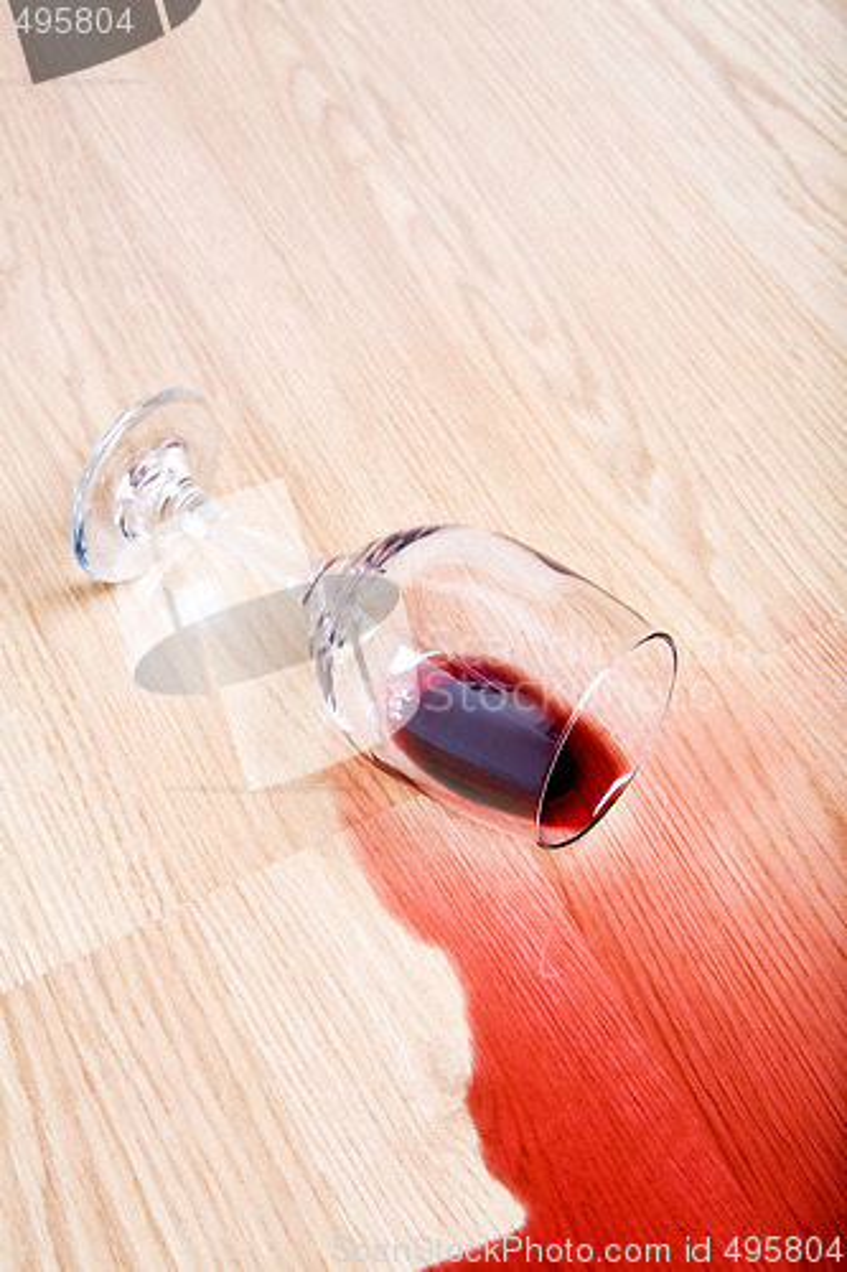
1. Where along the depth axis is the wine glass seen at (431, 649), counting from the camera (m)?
about 0.545 m
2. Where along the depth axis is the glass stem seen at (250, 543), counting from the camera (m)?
about 0.618 m
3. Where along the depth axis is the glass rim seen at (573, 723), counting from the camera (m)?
about 0.532 m
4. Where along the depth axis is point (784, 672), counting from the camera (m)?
about 0.599 m
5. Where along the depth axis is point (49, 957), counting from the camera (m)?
about 0.554 m
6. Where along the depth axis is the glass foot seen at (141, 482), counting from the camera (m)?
about 0.603 m
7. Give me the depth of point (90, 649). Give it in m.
about 0.600 m
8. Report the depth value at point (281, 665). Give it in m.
about 0.600 m
